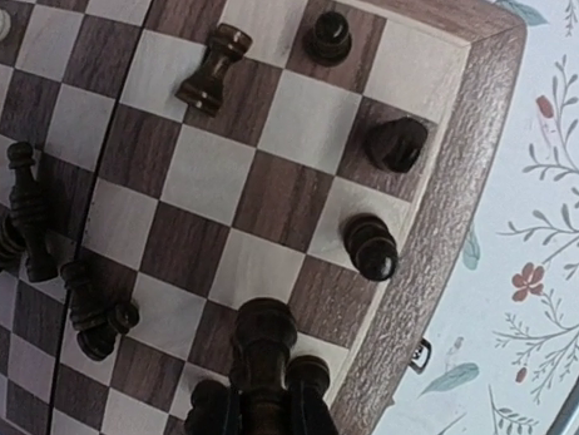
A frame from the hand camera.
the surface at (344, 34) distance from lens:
0.120 m
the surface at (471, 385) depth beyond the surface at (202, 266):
0.026 m
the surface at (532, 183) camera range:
0.170 m
